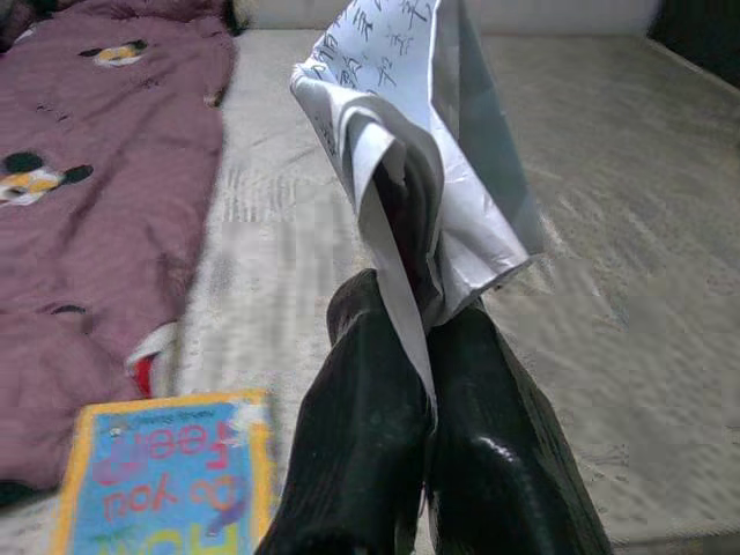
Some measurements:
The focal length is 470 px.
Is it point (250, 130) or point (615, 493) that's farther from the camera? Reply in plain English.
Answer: Point (250, 130) is farther.
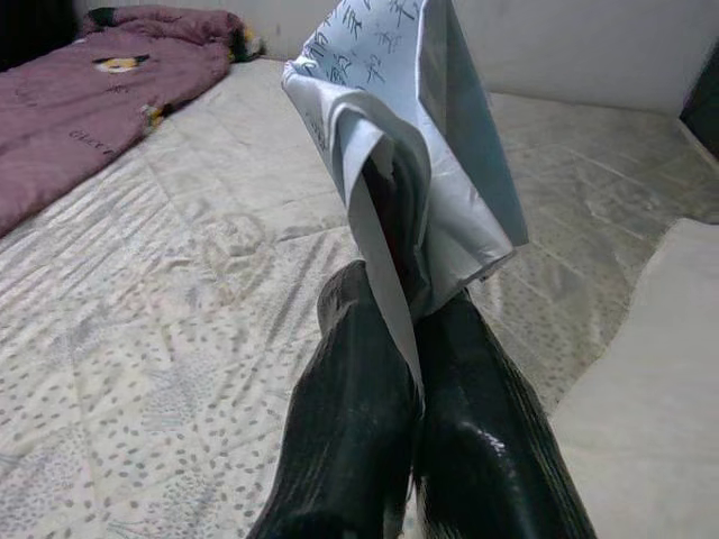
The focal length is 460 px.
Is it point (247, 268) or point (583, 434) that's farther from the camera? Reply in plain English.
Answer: Point (247, 268) is farther.
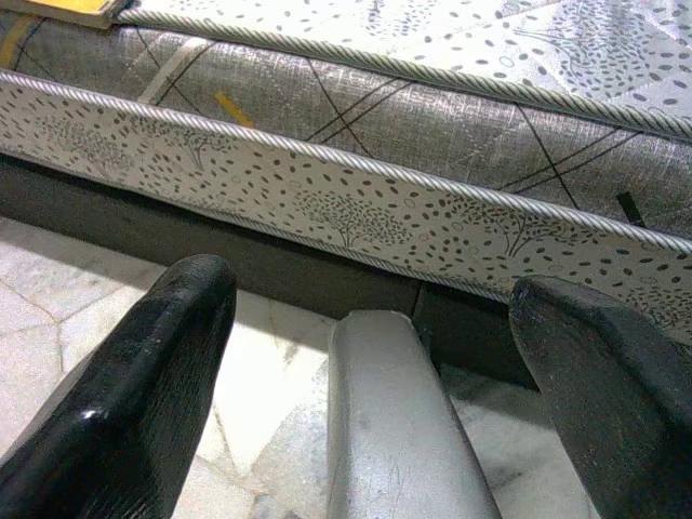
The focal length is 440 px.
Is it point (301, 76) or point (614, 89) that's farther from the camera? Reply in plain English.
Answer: Point (301, 76) is farther.
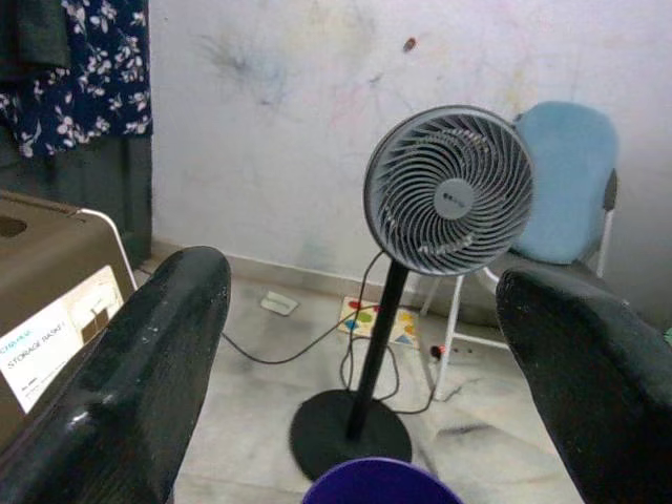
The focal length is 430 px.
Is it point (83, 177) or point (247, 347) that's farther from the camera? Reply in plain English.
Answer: Point (247, 347) is farther.
